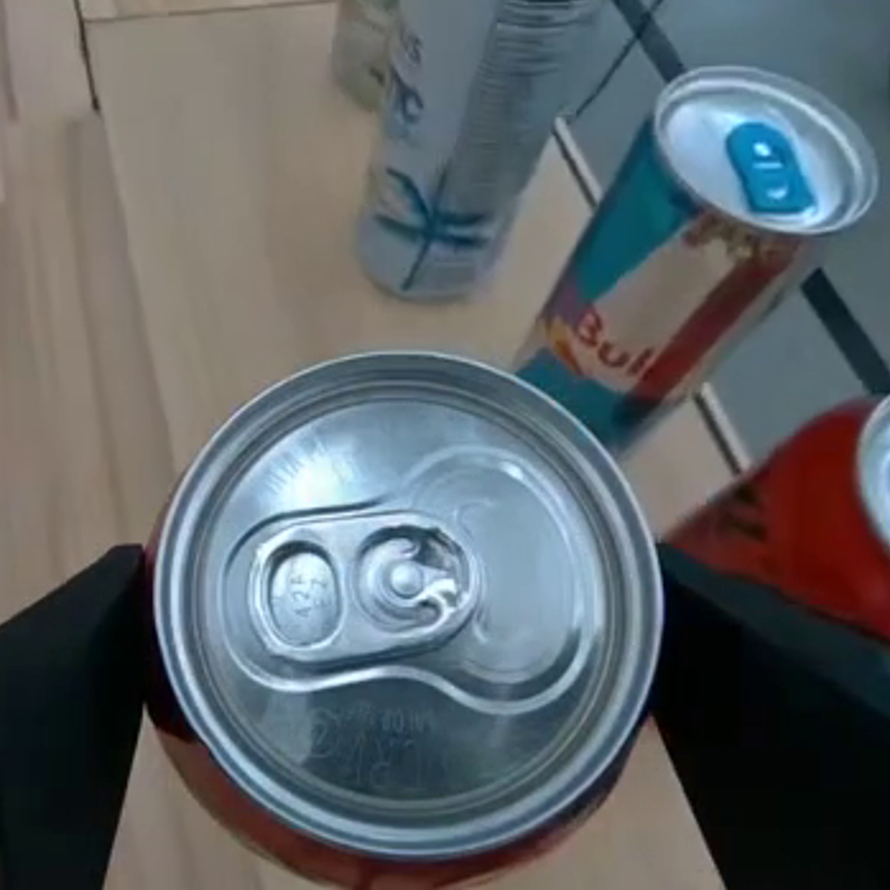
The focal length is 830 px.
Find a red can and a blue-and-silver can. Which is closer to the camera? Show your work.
Red can: pixel (401, 572), depth ≈ 8.6 cm
Blue-and-silver can: pixel (493, 34), depth ≈ 21.7 cm
Depths: 8.6 < 21.7
Answer: red can
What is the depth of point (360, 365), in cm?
9.6
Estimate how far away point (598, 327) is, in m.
0.222
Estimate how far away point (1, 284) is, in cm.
36.6
